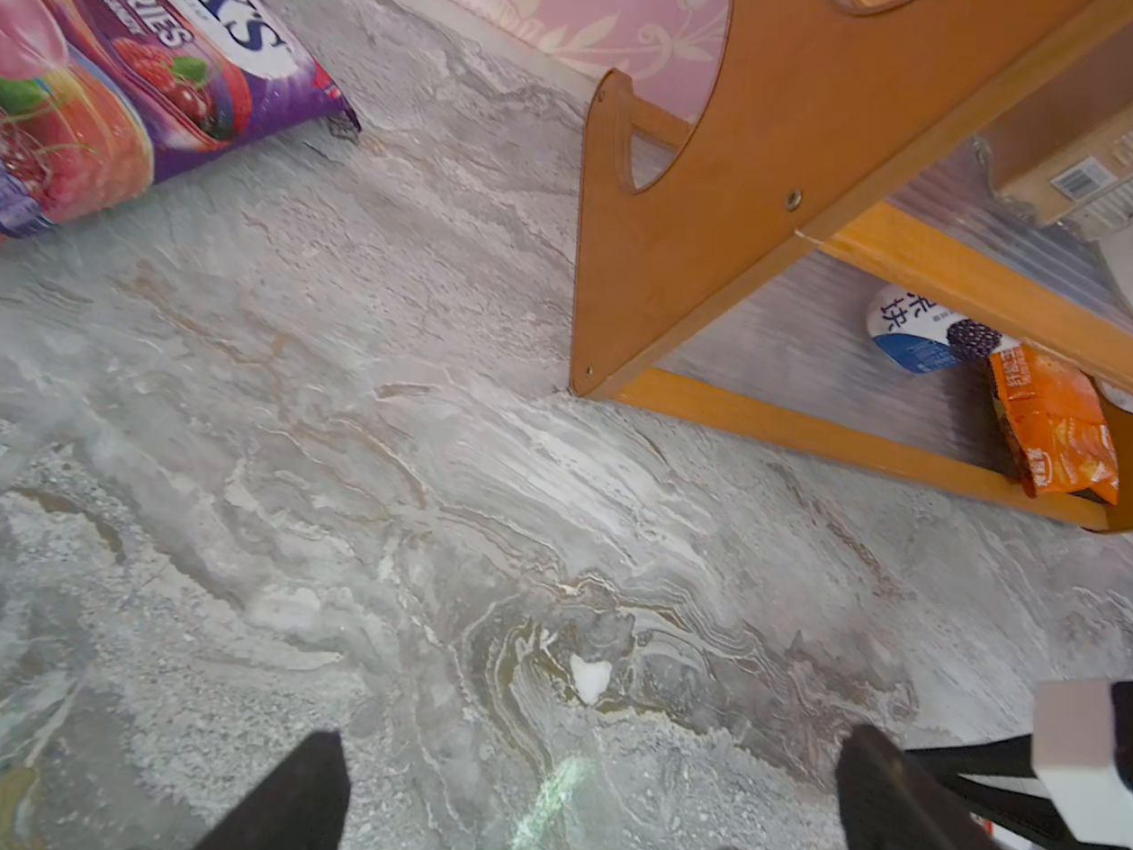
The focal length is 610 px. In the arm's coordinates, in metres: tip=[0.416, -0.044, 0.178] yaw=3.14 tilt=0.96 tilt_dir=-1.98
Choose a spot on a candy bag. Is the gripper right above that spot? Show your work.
Candy bag: at (36, 41)
Going straight down, the gripper lands at: (384, 709)
Gap right in the image ≈ -0.147 m
Gap up in the image ≈ 0.202 m
Image right, in the arm's axes = (cos(yaw), sin(yaw)) = (cos(3.14), sin(3.14)) = (-1.000, 0.002)
Image up, in the arm's axes = (-sin(yaw), cos(yaw)) = (-0.002, -1.000)
Move = gap right × image right + gap up × image up = -0.147 × (-1.000, 0.002) + 0.202 × (-0.002, -1.000) = (0.147, -0.202) m
Goal = tip + move = (0.416, -0.044) + (0.147, -0.202) = (0.563, -0.246) m
Length of the move = √(0.147² + (-0.202)²) = 0.250 m
Lined up (within 0.02 m)? 0.250 ≥ 0.02, so no
